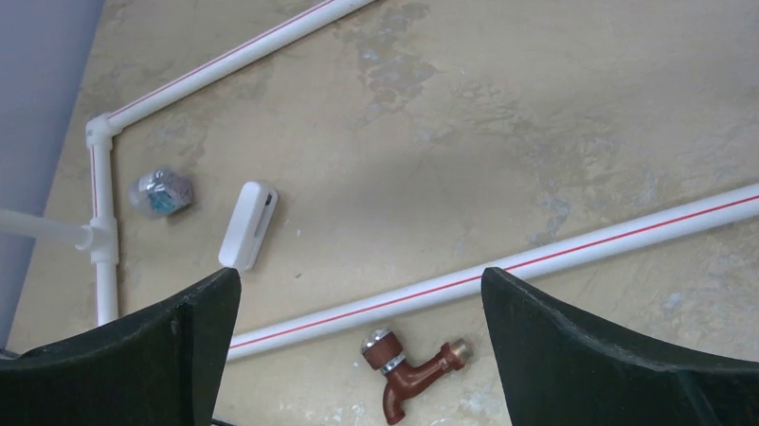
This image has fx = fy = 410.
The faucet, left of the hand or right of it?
right
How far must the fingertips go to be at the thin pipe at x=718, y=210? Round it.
35 centimetres
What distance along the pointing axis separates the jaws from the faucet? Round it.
5 centimetres
